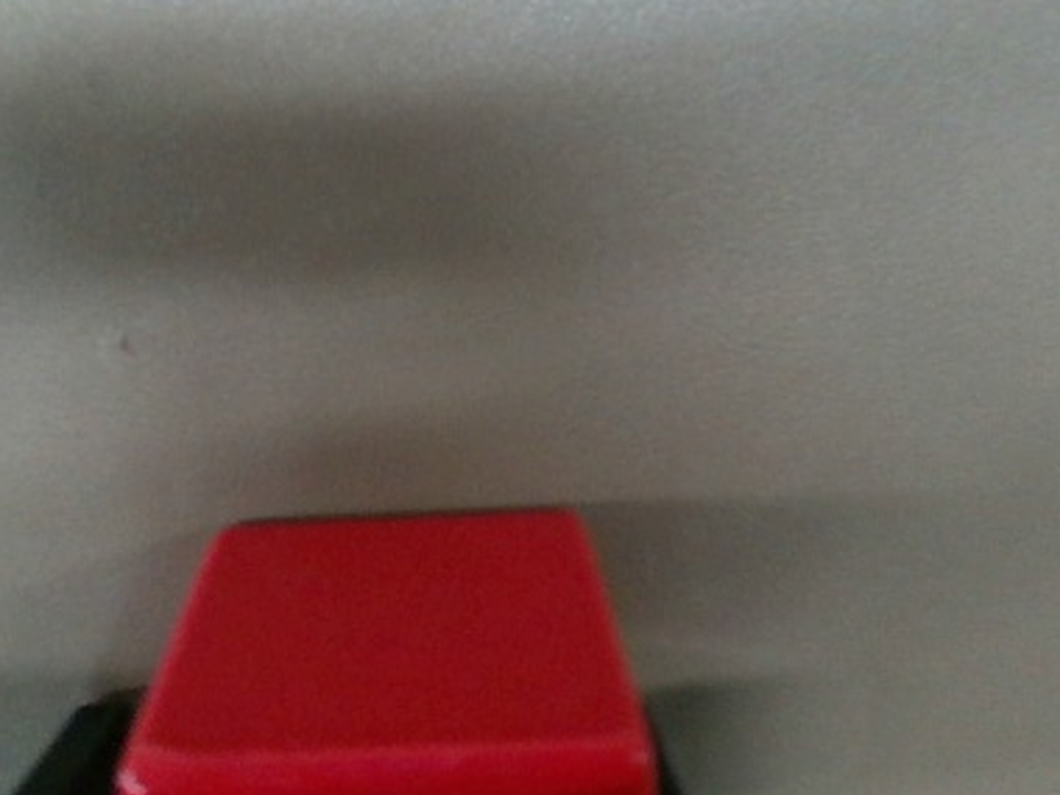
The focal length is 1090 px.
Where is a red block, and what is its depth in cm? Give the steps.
Location: (383, 782)
Opposite edges: (120, 770), (652, 750)
Apparent size = √((652 - 120)² + (770 - 750)²) = 532 px
Real size ≈ 5.4 cm
Distance from the camera = focal length · real size / apparent size = 1090 · 5.4 / 532 = 11.1 cm
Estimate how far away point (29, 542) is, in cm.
14.7
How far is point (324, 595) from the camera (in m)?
0.133
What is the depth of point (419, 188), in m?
0.134
